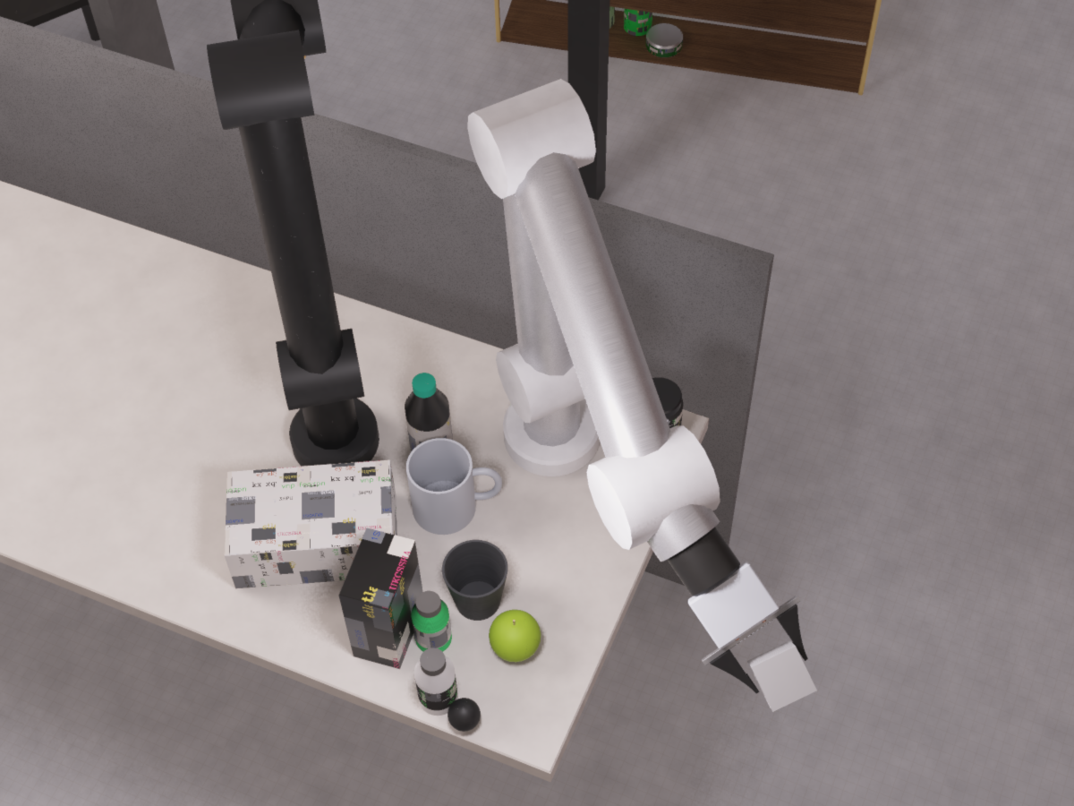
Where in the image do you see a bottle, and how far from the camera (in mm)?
[427,411], 2099 mm

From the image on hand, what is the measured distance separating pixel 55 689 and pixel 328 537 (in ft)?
3.720

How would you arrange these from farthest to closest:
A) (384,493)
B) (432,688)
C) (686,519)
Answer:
(384,493)
(432,688)
(686,519)

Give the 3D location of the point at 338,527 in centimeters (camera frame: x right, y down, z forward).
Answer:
(-24.6, 15.4, 206.1)

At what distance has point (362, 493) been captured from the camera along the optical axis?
6.852 feet

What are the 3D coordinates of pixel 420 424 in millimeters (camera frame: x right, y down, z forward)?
(-149, 28, 2111)

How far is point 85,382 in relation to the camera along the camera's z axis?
230.1 centimetres

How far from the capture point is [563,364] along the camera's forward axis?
205.1 centimetres

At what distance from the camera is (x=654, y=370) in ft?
8.387

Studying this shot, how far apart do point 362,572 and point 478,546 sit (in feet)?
0.585

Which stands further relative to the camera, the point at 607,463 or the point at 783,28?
the point at 783,28

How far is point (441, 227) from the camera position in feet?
8.177

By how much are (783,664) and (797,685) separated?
2.6cm

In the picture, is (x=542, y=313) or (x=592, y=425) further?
(x=592, y=425)

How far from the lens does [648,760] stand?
9.373 feet

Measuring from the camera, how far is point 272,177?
5.941 ft

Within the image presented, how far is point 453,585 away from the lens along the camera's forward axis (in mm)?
2071

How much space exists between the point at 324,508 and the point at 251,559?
0.109 metres
